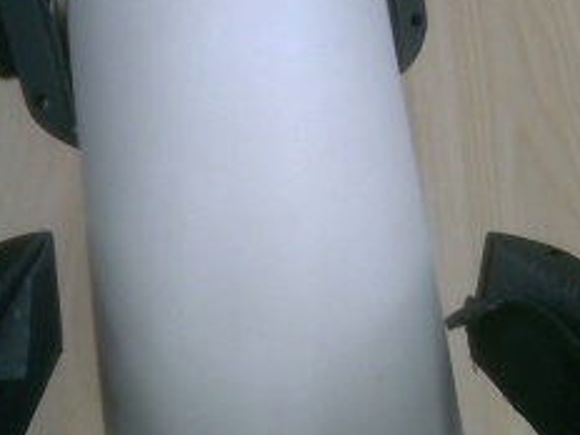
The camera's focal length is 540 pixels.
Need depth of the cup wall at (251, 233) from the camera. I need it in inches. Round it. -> about 3 inches
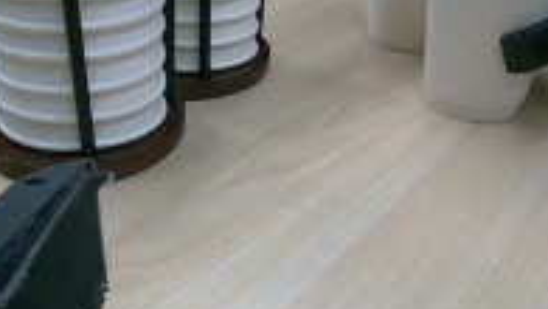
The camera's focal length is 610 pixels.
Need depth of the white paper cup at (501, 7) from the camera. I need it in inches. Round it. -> about 13 inches
